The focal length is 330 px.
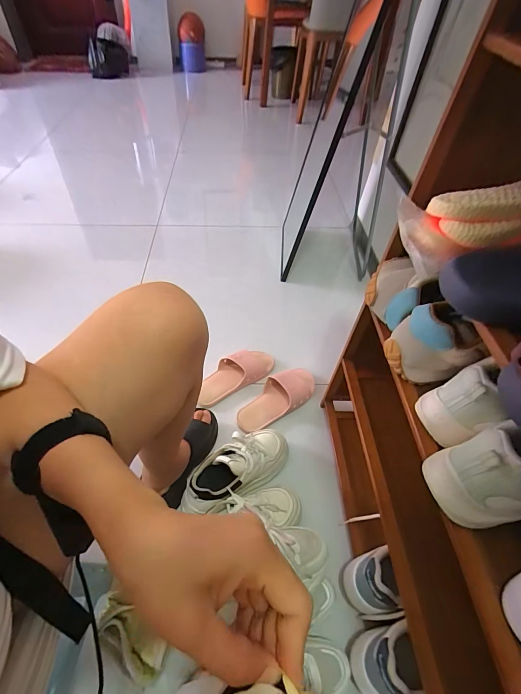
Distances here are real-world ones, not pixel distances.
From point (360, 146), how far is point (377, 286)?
81.8 cm

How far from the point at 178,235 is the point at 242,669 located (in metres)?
1.444

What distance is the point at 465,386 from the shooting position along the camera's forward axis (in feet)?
1.189

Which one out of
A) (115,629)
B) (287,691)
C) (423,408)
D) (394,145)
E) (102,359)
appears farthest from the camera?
(394,145)

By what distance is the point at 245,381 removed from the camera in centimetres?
83.7

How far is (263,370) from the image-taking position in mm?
860

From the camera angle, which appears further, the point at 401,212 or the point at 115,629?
the point at 115,629

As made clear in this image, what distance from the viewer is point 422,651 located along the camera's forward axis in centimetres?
44.9

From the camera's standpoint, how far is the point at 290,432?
2.628 feet

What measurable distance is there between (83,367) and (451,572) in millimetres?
573

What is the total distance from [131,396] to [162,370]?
0.123ft

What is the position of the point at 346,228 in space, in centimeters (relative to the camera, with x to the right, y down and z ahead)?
(34.1, -47.5, 144.0)

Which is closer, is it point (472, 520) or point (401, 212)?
point (472, 520)

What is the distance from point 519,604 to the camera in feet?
0.917

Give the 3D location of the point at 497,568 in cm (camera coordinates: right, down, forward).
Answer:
(23.2, 22.0, 32.4)

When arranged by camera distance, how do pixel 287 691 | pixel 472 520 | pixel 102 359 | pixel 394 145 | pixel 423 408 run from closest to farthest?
pixel 287 691, pixel 102 359, pixel 472 520, pixel 423 408, pixel 394 145

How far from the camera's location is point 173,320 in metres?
0.301

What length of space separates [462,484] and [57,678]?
0.604 m

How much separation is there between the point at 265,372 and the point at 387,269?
0.435m

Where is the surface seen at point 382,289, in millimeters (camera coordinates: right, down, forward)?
(172, -79, 499)

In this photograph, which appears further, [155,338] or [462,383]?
[462,383]

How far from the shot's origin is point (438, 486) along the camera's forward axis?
0.347 metres

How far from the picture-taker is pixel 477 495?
0.316 meters
